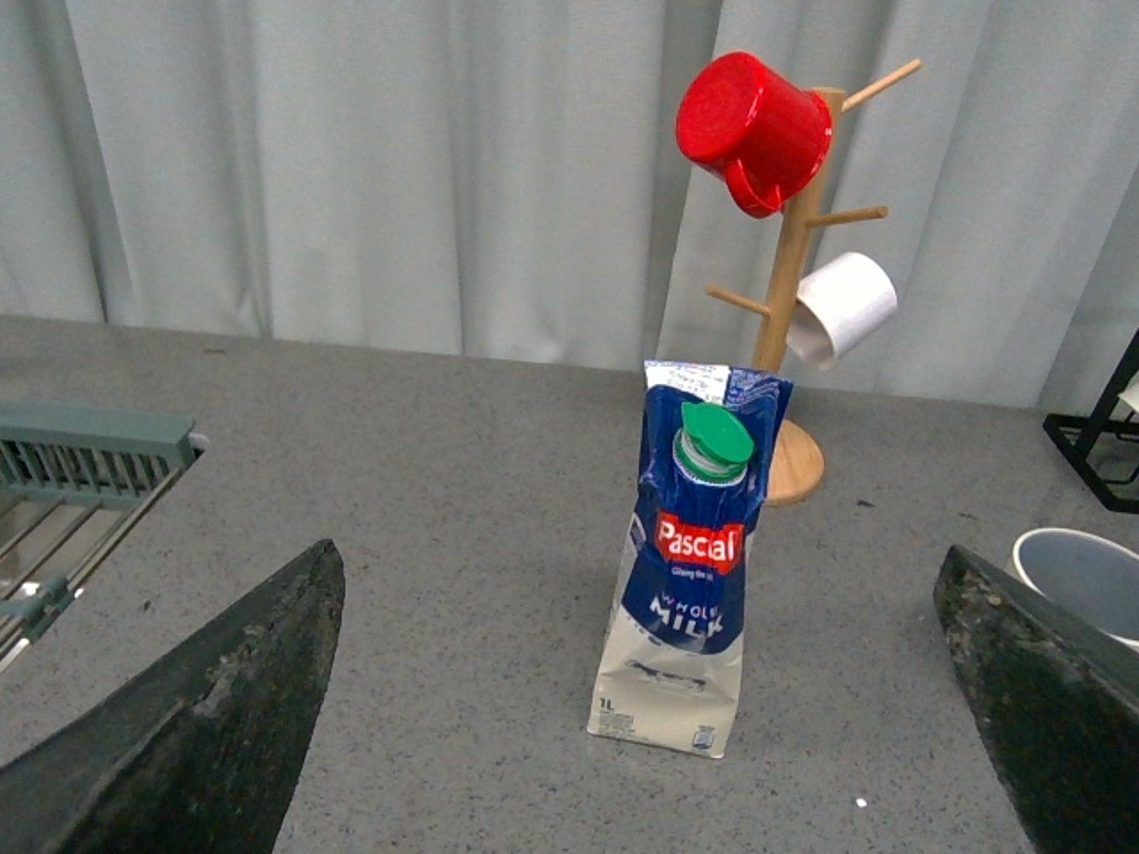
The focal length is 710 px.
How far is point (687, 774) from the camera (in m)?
0.37
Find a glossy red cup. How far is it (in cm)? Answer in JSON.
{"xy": [751, 130], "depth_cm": 39.6}
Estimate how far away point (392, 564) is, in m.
0.48
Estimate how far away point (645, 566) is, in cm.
30.0
